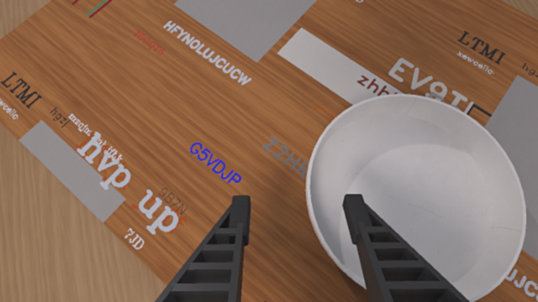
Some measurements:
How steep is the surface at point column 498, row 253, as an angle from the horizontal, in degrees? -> 83 degrees.
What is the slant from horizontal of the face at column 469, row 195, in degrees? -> 0 degrees.
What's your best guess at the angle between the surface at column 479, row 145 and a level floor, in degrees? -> 83 degrees.
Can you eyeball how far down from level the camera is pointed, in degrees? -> 73 degrees.
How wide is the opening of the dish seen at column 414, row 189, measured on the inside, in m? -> 0.102 m.
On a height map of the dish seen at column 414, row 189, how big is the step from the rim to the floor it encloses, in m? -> 0.017 m.
